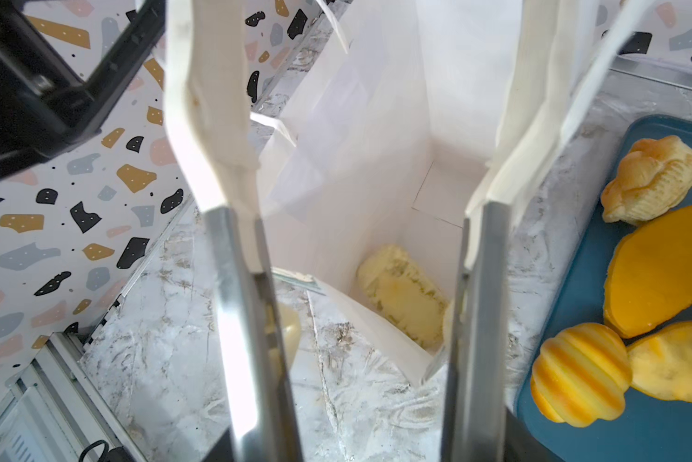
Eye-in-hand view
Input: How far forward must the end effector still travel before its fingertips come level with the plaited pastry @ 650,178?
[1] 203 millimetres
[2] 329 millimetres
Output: 1
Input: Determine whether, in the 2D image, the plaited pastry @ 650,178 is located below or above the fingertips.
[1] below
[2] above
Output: 2
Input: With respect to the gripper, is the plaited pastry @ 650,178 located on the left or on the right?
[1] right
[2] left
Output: 1
